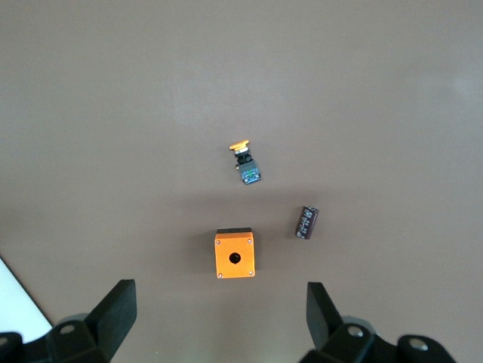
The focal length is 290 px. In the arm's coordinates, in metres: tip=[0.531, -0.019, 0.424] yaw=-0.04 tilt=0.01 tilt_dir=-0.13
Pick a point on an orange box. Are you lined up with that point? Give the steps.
Orange box: pixel (234, 242)
Spot straight below the gripper: (233, 187)
Error right in the picture ≈ 0.001 m
Error up in the picture ≈ -0.093 m
Picture right, in the arm's axes = (cos(yaw), sin(yaw)) = (cos(-0.04), sin(-0.04)) = (0.999, -0.040)
Picture up, in the arm's axes = (-sin(yaw), cos(yaw)) = (0.040, 0.999)
Move = error right · picture right + error up · picture up = 0.001 · (0.999, -0.040) + (-0.093) · (0.040, 0.999) = (-0.003, -0.093) m
Goal = tip + move = (0.531, -0.019) + (-0.003, -0.093) = (0.528, -0.112) m
Length of the move = √((-0.003)² + (-0.093)²) = 0.093 m
Lined up (within 0.02 m)? 0.093 ≥ 0.02, so no
